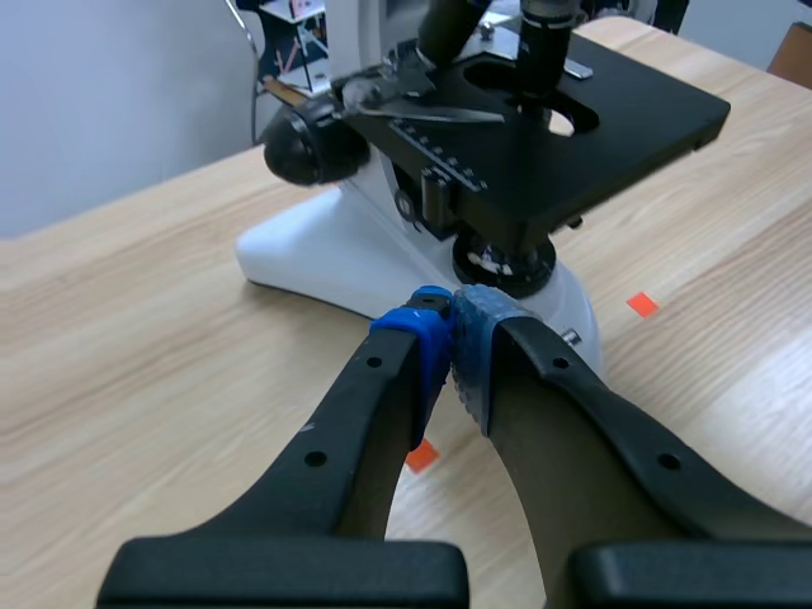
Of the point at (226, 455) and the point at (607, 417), the point at (607, 417) is higher.
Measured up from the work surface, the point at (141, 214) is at 0 cm.
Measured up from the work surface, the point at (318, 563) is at 27 cm.
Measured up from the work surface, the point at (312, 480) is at 25 cm.
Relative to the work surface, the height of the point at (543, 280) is 8 cm.
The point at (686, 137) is 18 cm above the work surface.
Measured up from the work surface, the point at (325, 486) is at 25 cm.
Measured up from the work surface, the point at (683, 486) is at 25 cm.
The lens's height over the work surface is 31 cm.
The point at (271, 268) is 3 cm above the work surface.
